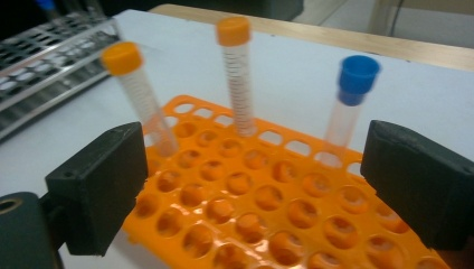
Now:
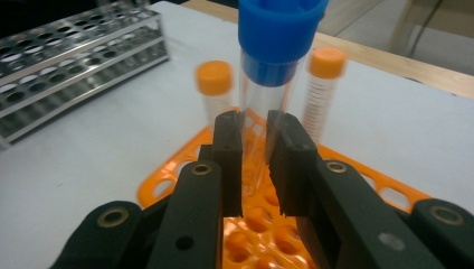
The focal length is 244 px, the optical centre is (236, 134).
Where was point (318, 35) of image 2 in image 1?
[280, 23]
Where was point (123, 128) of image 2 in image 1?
[85, 131]
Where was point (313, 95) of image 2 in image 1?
[229, 66]
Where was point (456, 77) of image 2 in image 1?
[414, 46]
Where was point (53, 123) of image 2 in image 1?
[17, 136]
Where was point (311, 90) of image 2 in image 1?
[226, 61]
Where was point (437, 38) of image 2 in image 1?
[417, 17]
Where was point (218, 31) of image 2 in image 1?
[181, 31]
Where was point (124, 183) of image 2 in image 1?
hidden
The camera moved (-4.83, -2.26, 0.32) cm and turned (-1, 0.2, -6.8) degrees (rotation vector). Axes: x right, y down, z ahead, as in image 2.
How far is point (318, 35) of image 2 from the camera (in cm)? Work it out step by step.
Same point in image 1: (280, 23)
Lens distortion: small
With the camera's turn undone = (280, 23) rotated by (1, -0.2, 6.8) degrees = (293, 24)
Shift in x = 293 − 318 = -25 px
Pixels from centre = 293 − 236 = 57 px
Depth = (focal length × move right − pixels from centre × move ahead) ÷ shift = (244 × (-4.83) − 57 × 0.32) ÷ (-25) = (-1178.52 − 18.24) ÷ (-25) = -1196.76 ÷ (-25) = 47.9 cm
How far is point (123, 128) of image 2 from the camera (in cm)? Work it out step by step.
Same point in image 1: (85, 131)
Lens distortion: small
With the camera's turn undone = (85, 131) rotated by (1, -0.2, 6.8) degrees = (85, 109)
Shift in x = 85 − 123 = -38 px
Pixels from centre = 85 − 236 = -151 px
Depth = (focal length × move right − pixels from centre × move ahead) ÷ shift = (244 × (-4.83) − (-151) × 0.32) ÷ (-38) = (-1178.52 − (-48.32)) ÷ (-38) = -1130.2 ÷ (-38) = 29.7 cm
